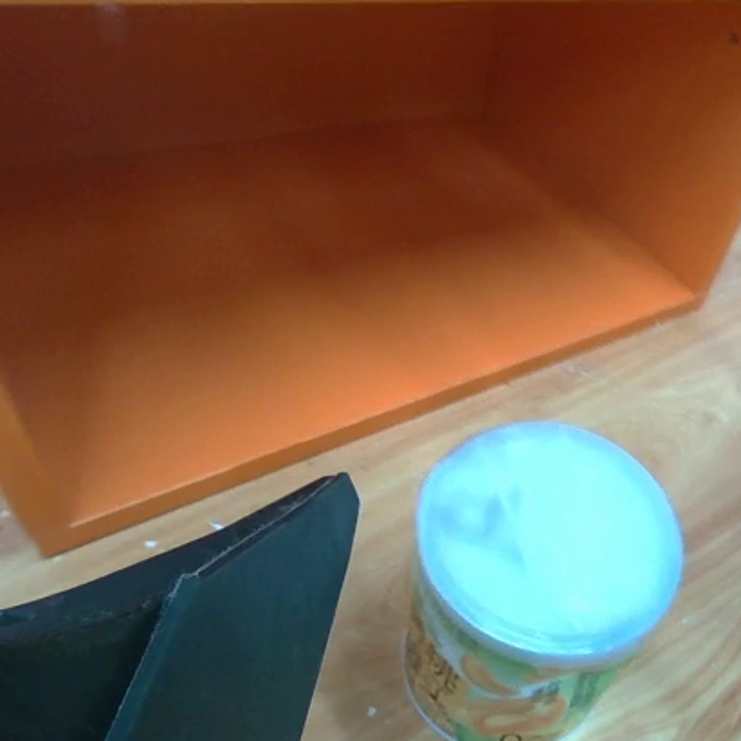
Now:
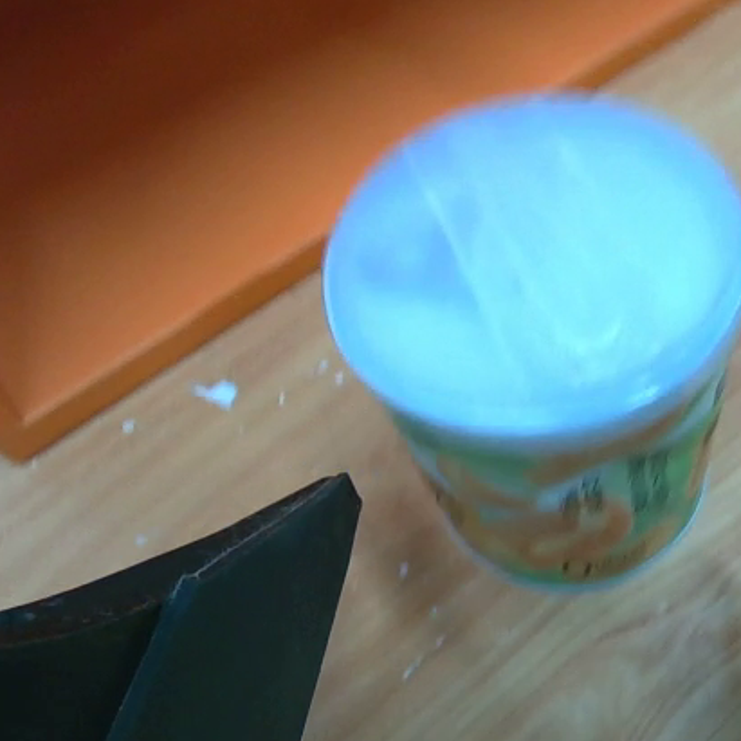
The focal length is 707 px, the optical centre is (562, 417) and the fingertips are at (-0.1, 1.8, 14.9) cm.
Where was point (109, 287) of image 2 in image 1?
[158, 426]
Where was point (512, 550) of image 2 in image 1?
[470, 719]
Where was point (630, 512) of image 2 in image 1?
[567, 707]
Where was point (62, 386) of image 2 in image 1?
[108, 505]
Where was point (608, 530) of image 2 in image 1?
[547, 717]
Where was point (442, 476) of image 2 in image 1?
[458, 663]
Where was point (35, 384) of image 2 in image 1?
[83, 495]
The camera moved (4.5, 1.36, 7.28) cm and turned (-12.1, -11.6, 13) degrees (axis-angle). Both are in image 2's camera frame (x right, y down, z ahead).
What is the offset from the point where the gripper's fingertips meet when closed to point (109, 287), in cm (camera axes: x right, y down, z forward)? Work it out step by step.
Same point in image 1: (158, 426)
Lens distortion: small
Without the rotation = (158, 426) rotated by (12.1, 11.6, -13) degrees = (323, 350)
Shift in x = 323 - 109 = 214 px
Pixels from centre = 323 - 562 = -239 px
Depth = (focal length * move right - pixels from centre * move ahead) / shift = (707 * 4.5 - (-239) * 7.28) / 214 = (3181.5 - (-1739.92)) / 214 = 4921.42 / 214 = 23.0 cm
Right of the camera ≈ -15.0 cm
Down from the camera ≈ -4.3 cm
Offset = (right, down, depth) - fingertips = (-15.0, -4.3, 23.0) - (-0.1, 1.8, 14.9) = (-14.9, -6.1, 8.1) cm
If I closed now, would that point be between the fingertips? no
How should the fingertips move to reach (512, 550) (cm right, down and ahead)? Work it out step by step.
Same point in image 1: (470, 719)
Lens distortion: small
Without the rotation = (470, 719) rotated by (12.1, 11.6, -13) degrees = (664, 552)
Shift in x = 664 - 512 = 152 px
Pixels from centre = 664 - 562 = 102 px
Depth = (focal length * move right - pixels from centre * move ahead) / shift = (707 * 4.5 - 102 * 7.28) / 152 = (3181.5 - 742.56) / 152 = 2438.94 / 152 = 16.0 cm
Right of the camera = (x - centre x) * depth / focal length = (512 - 562) * 16.0 / 707 = -1.1 cm
Down from the camera = (y - centre y) * depth / focal length = (550 - 417) * 16.0 / 707 = 3.0 cm
Offset = (right, down, depth) - fingertips = (-1.1, 3.0, 16.0) - (-0.1, 1.8, 14.9) = (-1.0, 1.2, 1.1) cm
If I closed now, would that point be between the fingertips? maybe
